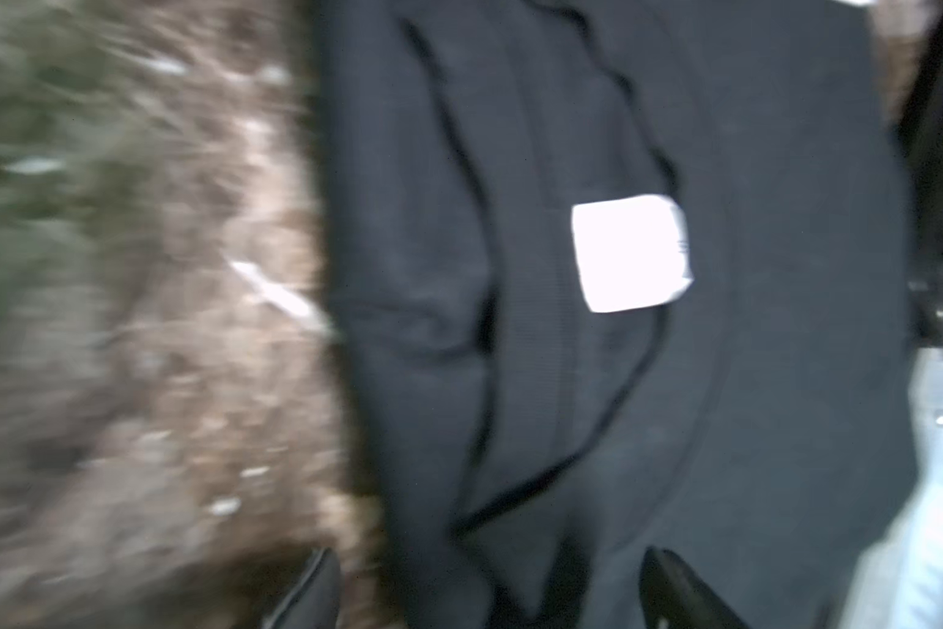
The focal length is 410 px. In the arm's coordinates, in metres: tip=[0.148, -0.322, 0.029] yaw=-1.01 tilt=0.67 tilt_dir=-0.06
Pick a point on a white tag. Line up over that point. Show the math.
White tag: at (633, 232)
Going straight down, the gripper lands at: (469, 547)
Gap right in the image ≈ 0.045 m
Gap up in the image ≈ 0.079 m
Image right, in the arm's axes = (cos(yaw), sin(yaw)) = (cos(-1.01), sin(-1.01)) = (0.532, -0.847)
Image up, in the arm's axes = (-sin(yaw), cos(yaw)) = (0.847, 0.532)
Move = gap right × image right + gap up × image up = 0.045 × (0.532, -0.847) + 0.079 × (0.847, 0.532) = (0.091, 0.004) m
Target = tip + move = (0.148, -0.322) + (0.091, 0.004) = (0.239, -0.318) m
Length of the move = √(0.091² + 0.004²) = 0.091 m
Already lined up (within 0.02 m)? 0.091 ≥ 0.02, so no
